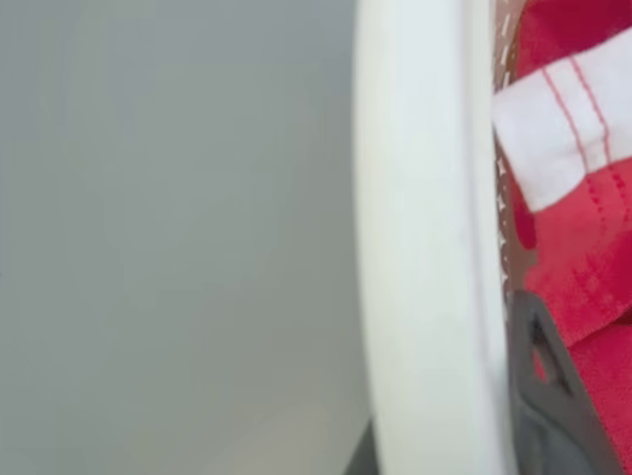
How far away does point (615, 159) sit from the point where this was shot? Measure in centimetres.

The depth is 8.9 cm.

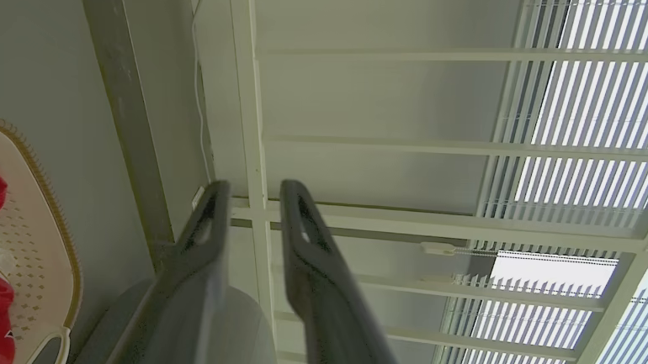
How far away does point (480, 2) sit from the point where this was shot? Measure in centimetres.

The depth is 91.1 cm.

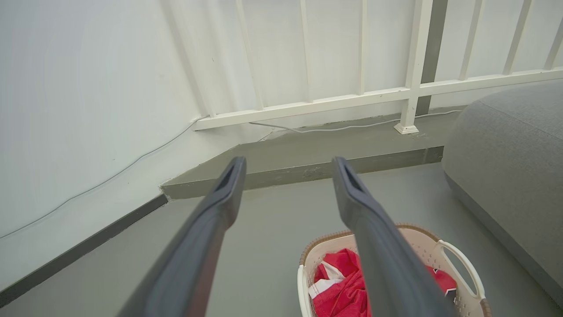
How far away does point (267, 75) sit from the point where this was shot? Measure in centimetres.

The depth is 97.1 cm.

